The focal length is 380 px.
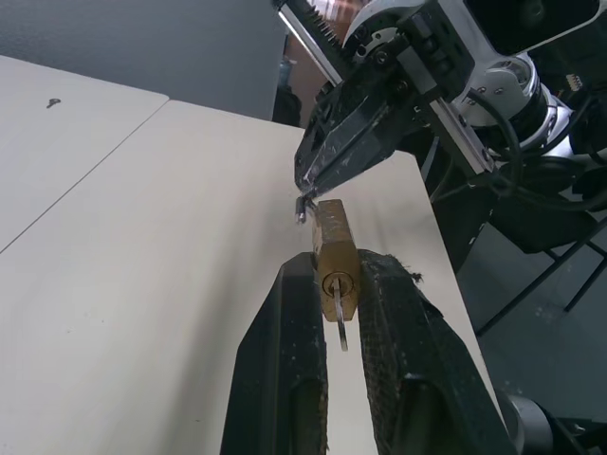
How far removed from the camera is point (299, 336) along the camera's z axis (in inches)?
2.54

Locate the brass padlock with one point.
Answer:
[333,259]

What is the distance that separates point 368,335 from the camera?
0.268 ft

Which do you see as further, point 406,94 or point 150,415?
point 150,415

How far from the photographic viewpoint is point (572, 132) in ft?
0.977

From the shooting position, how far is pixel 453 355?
0.065 m

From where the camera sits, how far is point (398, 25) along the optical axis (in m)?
0.141

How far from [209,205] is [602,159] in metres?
0.350

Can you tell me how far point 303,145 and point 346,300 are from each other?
0.231ft

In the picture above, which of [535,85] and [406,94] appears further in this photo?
[535,85]

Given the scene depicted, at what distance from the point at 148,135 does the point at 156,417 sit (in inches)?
13.94

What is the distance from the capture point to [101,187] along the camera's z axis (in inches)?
14.42

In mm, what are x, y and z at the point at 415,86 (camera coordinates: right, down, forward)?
(43, -55, 142)

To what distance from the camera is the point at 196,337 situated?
0.263 meters

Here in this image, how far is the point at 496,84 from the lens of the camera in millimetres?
238

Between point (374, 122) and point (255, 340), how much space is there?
0.321 ft

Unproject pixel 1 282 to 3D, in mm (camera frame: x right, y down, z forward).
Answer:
(-216, 38, 264)

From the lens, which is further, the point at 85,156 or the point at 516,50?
the point at 85,156
